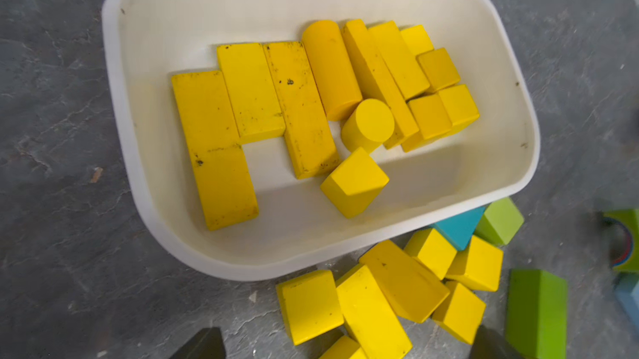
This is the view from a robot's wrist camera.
The straight-line distance between the gripper tips and the yellow bar is 9.5 cm.
Along the camera's viewing axis, the wedge is 18.7 cm out.
Compared with the jaws, the wedge is off to the right.
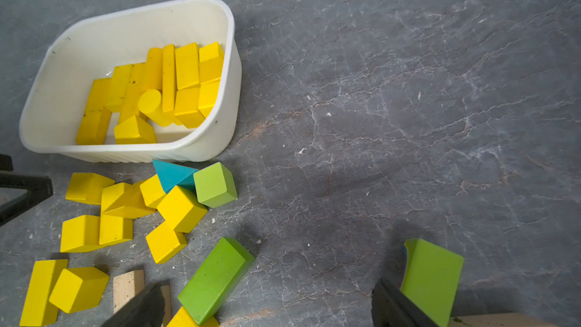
The straight-line distance between the gripper tips and the long green block @ (216, 280) is 10.2 cm.
